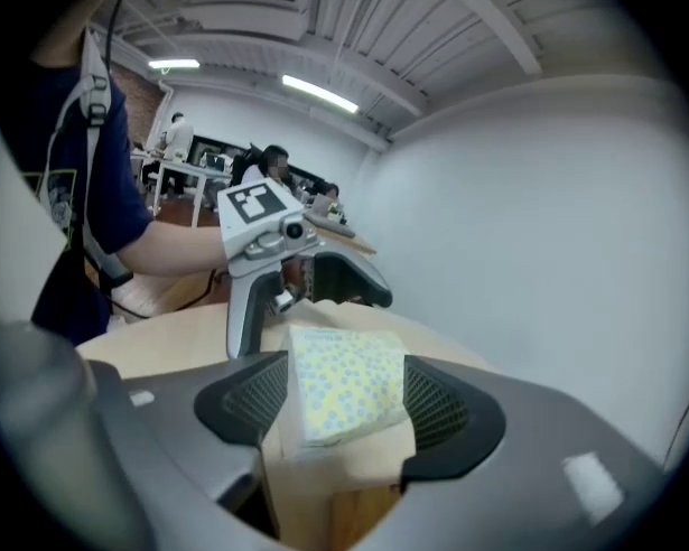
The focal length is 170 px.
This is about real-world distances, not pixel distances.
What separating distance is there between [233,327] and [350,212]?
13.297 feet

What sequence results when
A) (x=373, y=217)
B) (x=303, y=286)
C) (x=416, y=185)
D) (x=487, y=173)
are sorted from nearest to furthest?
(x=303, y=286) < (x=487, y=173) < (x=416, y=185) < (x=373, y=217)

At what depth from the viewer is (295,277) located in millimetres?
204

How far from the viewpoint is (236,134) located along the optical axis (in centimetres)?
273.0

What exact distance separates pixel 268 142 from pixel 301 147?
0.774m

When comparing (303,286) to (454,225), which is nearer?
(303,286)

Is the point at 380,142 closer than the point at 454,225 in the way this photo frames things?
No

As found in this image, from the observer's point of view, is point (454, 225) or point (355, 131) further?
point (355, 131)

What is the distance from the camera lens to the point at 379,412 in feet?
0.325

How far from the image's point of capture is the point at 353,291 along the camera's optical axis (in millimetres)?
191

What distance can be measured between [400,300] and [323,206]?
1244 millimetres

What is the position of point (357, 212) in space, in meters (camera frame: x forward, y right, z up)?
(3.438, 0.286, 1.341)

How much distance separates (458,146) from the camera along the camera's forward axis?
1.338 metres

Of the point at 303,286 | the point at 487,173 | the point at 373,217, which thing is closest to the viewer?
the point at 303,286

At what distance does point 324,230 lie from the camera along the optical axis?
3.289ft

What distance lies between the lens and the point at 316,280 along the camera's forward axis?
19.9 centimetres

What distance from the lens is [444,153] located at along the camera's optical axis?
1.527 metres

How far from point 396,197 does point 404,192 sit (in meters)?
0.197

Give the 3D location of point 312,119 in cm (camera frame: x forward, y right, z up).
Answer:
(290.9, -71.4, 347.4)

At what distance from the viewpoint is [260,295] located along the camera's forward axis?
0.492ft

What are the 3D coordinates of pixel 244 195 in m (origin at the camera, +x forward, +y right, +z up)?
(0.159, -0.109, 0.088)

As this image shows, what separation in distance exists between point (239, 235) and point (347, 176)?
4.221 metres

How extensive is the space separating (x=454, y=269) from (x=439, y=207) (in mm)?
685
